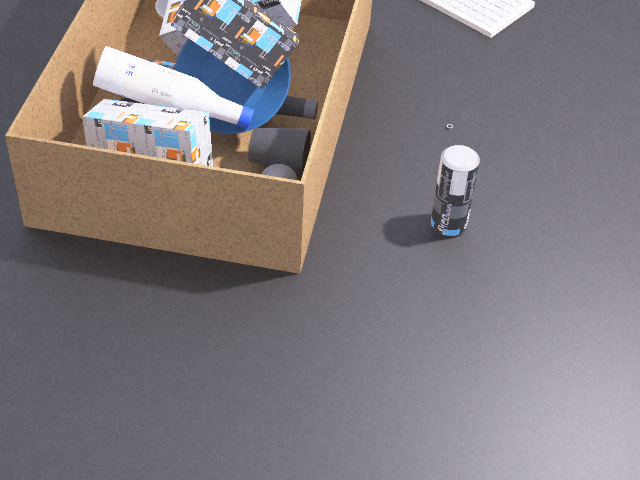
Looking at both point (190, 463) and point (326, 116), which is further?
point (326, 116)

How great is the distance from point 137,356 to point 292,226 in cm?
26.4

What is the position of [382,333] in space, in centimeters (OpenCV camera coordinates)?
(8.3, 12.4, 150.9)

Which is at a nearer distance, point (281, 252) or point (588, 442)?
point (588, 442)

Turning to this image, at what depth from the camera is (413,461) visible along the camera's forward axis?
1373mm

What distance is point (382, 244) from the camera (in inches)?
63.82

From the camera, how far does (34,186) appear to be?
155.4cm

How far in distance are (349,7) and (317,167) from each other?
1.642 ft

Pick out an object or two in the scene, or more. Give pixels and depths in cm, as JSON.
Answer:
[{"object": "cup", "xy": [280, 147], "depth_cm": 166.0}, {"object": "box", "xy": [238, 35], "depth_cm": 164.2}]

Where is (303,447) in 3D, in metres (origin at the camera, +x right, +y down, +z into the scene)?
(-0.020, 0.251, 1.381)

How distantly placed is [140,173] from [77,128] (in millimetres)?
307

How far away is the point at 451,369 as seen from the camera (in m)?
1.472

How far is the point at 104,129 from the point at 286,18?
13.77 inches

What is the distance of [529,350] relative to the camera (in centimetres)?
149.9

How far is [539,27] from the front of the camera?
6.563 ft

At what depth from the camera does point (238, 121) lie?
1670 millimetres

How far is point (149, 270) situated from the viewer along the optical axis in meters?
1.569

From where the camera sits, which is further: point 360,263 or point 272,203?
point 360,263
